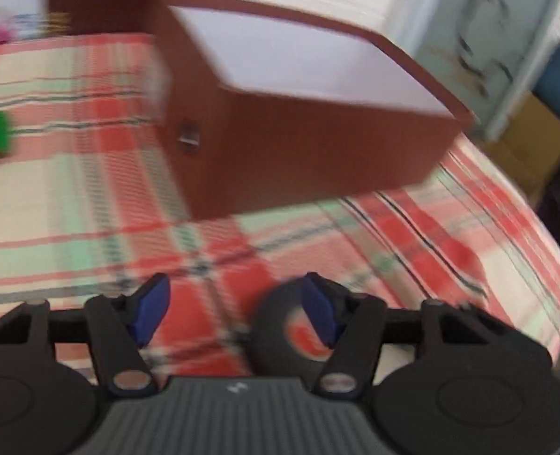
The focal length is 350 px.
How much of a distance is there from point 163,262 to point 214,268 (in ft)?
0.105

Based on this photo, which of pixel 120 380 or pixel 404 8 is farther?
pixel 404 8

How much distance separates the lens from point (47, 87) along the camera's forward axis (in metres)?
0.273

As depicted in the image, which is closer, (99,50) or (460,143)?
(99,50)

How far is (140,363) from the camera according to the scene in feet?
0.214

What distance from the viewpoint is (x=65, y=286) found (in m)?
0.167

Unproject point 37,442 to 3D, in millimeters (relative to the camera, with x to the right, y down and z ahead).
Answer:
(-37, 37, 39)

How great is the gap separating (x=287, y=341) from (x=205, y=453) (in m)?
0.137

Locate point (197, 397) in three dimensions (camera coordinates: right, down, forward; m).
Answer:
(-0.014, 0.032, 0.058)

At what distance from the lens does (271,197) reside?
24.4 cm

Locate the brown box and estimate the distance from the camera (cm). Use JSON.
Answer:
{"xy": [314, 130], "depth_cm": 20.1}

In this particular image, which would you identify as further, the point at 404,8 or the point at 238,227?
the point at 404,8

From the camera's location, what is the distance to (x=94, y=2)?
13.74 inches

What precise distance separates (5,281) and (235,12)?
30.0cm

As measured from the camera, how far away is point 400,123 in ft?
0.770

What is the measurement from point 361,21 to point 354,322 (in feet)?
2.385

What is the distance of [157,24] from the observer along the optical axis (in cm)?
24.3

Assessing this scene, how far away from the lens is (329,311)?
102mm
